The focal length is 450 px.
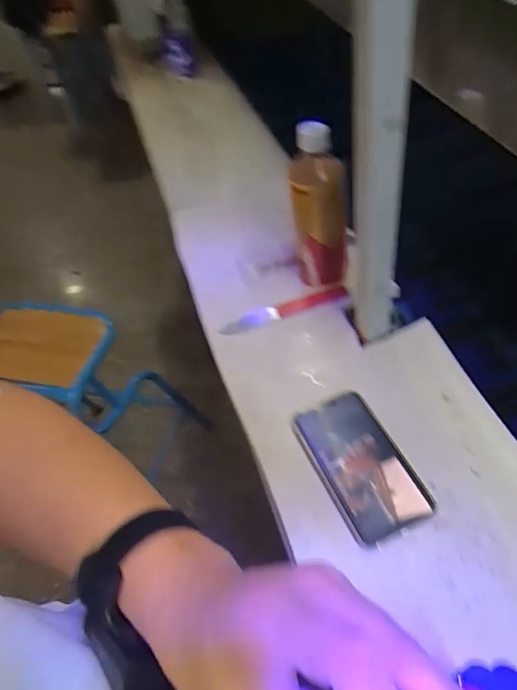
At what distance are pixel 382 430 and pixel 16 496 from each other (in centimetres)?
31.5

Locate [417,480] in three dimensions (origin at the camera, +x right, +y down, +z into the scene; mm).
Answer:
(153, 131, 405)

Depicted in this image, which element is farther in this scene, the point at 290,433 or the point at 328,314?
the point at 328,314

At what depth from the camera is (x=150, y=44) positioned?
1549mm

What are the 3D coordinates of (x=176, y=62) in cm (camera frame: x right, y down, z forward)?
(-15.6, -58.0, 110.1)

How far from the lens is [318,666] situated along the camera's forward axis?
14.3 cm

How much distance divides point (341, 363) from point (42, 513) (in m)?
0.337

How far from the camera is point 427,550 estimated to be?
36.1cm

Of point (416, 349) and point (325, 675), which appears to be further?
point (416, 349)

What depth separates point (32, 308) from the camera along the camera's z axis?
1095 millimetres

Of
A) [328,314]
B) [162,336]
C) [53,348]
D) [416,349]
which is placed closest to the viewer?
[416,349]

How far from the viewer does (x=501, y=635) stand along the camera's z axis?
30.1cm

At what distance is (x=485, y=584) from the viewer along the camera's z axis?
0.333m

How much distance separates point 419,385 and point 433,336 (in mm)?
69

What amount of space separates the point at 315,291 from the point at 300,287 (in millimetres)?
21

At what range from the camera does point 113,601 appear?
0.249 m

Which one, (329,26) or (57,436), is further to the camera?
(329,26)

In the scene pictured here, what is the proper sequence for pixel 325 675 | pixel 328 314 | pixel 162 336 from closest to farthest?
pixel 325 675 → pixel 328 314 → pixel 162 336

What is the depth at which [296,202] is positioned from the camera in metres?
0.579

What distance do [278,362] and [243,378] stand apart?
1.84 inches

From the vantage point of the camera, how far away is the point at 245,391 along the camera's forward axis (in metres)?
0.526

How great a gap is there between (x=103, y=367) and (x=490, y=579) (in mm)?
1489

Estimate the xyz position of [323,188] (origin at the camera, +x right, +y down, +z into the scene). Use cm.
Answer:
(7.9, -17.3, 54.7)
